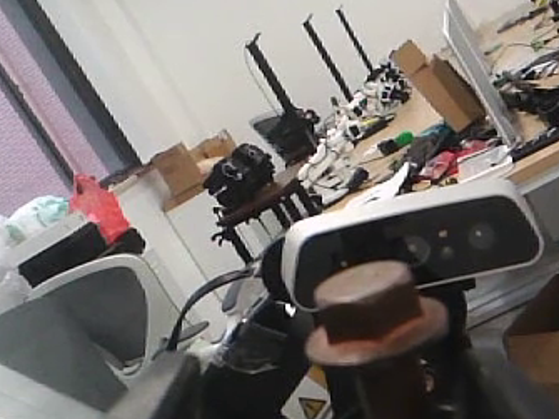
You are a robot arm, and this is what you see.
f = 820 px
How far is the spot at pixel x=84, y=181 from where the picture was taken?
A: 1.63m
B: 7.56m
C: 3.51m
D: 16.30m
C
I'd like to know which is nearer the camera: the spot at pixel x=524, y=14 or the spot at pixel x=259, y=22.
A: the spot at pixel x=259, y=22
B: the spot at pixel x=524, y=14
B
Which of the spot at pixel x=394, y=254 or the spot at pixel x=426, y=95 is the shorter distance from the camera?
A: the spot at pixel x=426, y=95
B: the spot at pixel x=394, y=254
B
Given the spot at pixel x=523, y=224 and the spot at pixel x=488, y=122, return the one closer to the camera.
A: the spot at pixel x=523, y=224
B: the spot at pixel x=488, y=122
A
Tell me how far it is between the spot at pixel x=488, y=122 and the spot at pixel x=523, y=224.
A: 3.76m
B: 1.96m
B
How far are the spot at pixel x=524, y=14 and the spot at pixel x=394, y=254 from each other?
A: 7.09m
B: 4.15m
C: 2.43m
B
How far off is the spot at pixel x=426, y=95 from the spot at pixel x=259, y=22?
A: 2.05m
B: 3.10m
B
